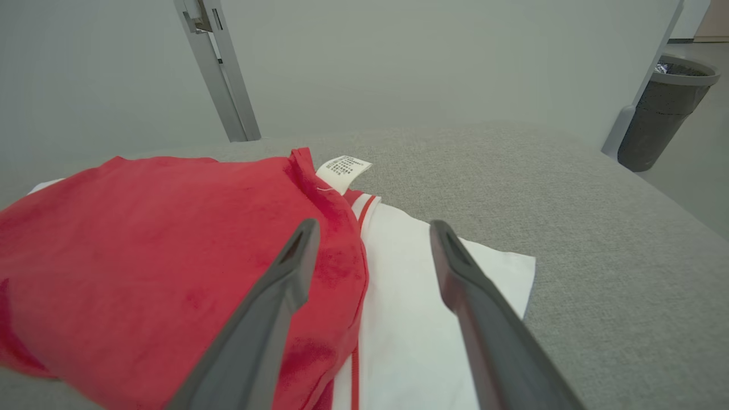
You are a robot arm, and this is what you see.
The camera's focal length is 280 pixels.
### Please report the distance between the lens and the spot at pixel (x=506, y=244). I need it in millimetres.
203 mm.

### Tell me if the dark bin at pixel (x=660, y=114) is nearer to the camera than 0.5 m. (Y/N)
N.

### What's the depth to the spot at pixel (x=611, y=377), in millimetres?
136 mm.

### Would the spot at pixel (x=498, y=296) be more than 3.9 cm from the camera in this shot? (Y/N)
Y.

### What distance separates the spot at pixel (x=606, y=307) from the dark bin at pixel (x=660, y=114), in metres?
0.965 m.

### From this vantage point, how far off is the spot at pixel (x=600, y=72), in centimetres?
64.2 cm.

